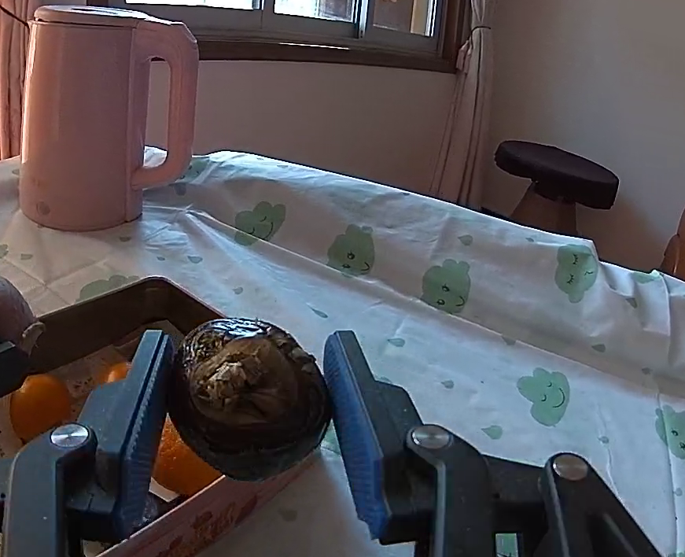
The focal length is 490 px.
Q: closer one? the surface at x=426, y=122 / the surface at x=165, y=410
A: surface at x=165, y=410
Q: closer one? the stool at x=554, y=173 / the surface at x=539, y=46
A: stool at x=554, y=173
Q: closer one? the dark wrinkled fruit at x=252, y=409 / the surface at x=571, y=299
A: dark wrinkled fruit at x=252, y=409
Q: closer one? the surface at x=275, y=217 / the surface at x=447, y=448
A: surface at x=447, y=448
